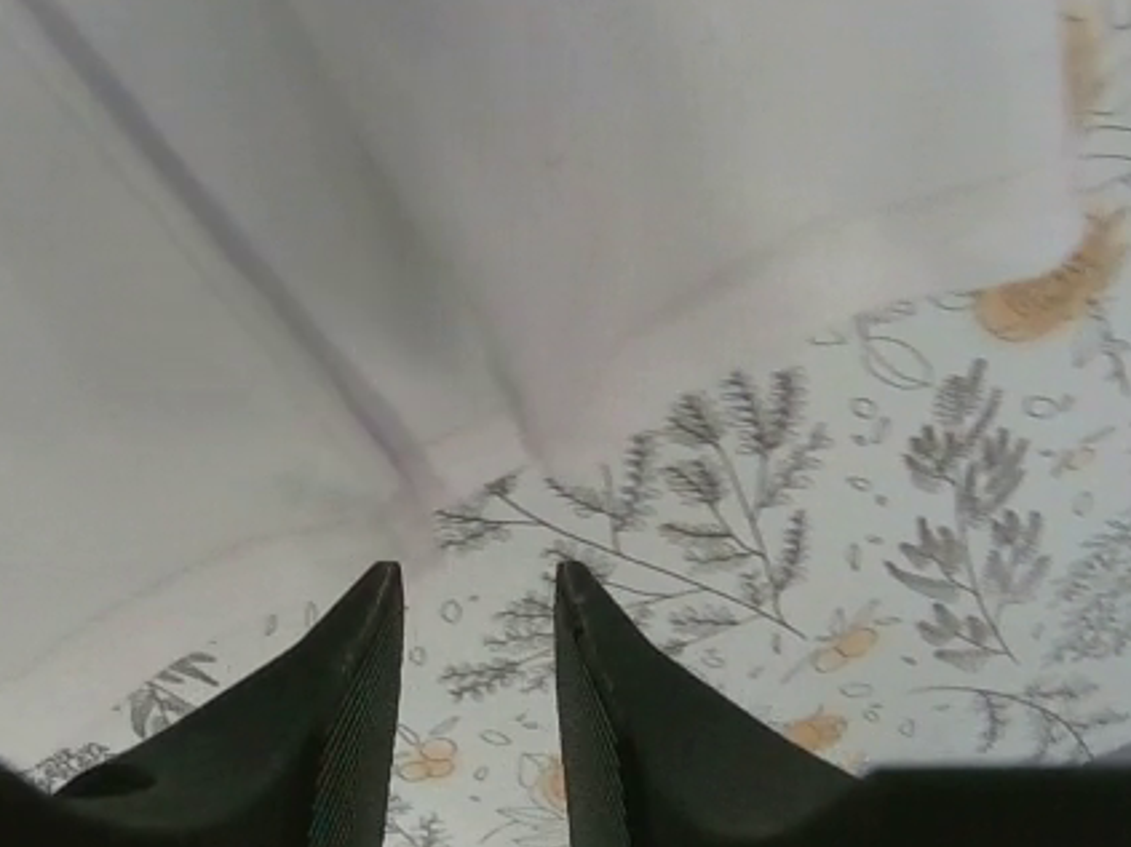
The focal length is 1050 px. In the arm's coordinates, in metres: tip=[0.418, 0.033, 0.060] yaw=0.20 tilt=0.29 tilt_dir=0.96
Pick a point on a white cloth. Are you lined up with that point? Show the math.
White cloth: pixel (148, 185)
Spot straight below the gripper: (422, 390)
Gap right in the image ~ -0.039 m
Gap up in the image ~ 0.044 m
Image right, in the arm's axes = (cos(yaw), sin(yaw)) = (cos(0.20), sin(0.20)) = (0.980, 0.199)
Image up, in the arm's axes = (-sin(yaw), cos(yaw)) = (-0.199, 0.980)
Move = gap right * image right + gap up * image up = -0.039 * (0.980, 0.199) + 0.044 * (-0.199, 0.980) = (-0.047, 0.035) m
Target = tip + move = (0.418, 0.033) + (-0.047, 0.035) = (0.371, 0.068) m
Length of the move = sqrt((-0.047)**2 + 0.035**2) = 0.059 m
Lined up (within 0.02 m)? 0.059 >= 0.02, so no
